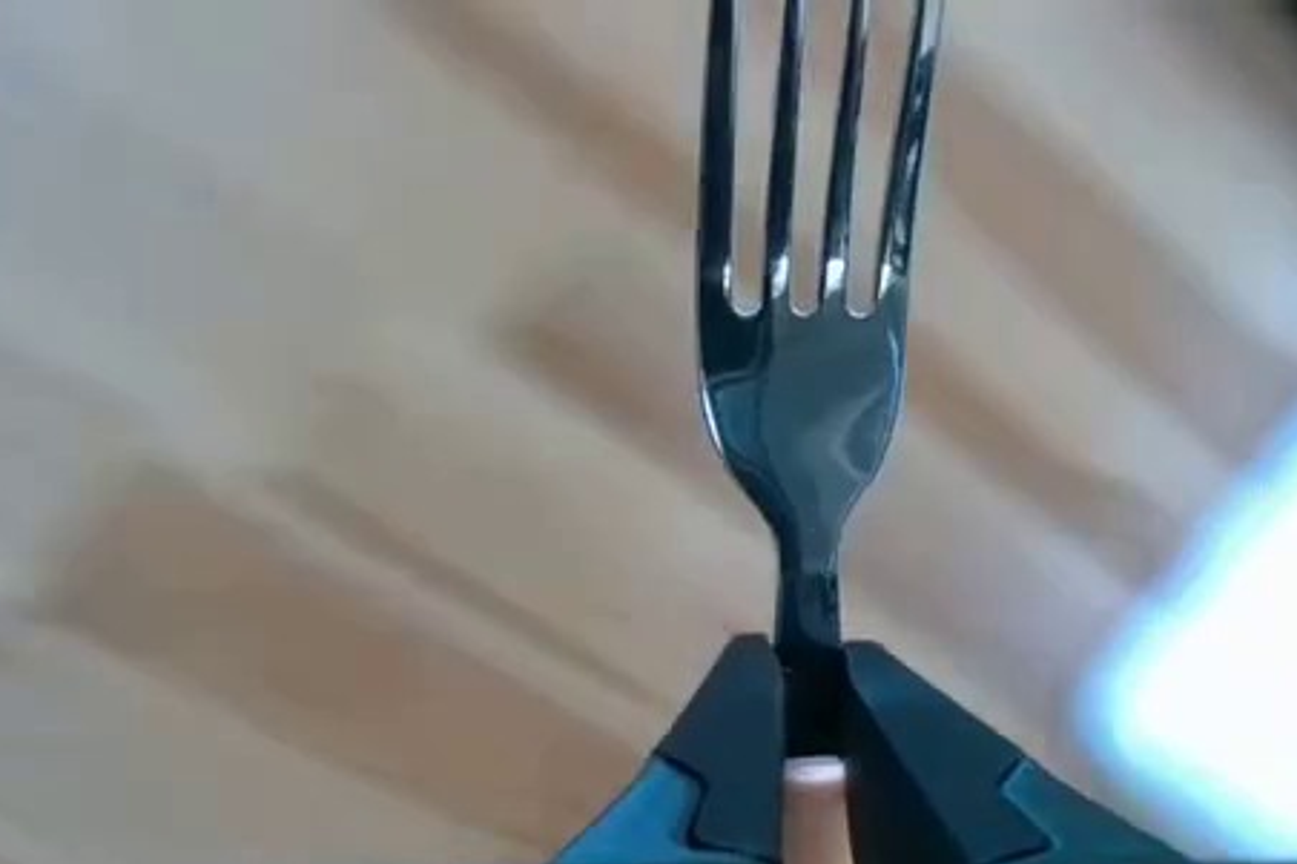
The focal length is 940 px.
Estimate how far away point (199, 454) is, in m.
0.178
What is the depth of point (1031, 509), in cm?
23.4
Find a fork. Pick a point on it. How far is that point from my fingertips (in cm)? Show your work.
Where the fingertips would meet: pixel (829, 676), depth ≈ 10.9 cm
Fork: pixel (802, 368), depth ≈ 11.1 cm
Ahead = object depth - fingertip depth = 11.1 - 10.9 = 0.2 cm
Right of the fingertips ≈ -0.3 cm
Down from the fingertips ≈ -3.6 cm
Straight-line distance = √(ahead² + right² + down²) = √(0.2² + (-0.3)² + (-3.6)²) = 3.6 cm
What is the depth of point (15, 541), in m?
0.171
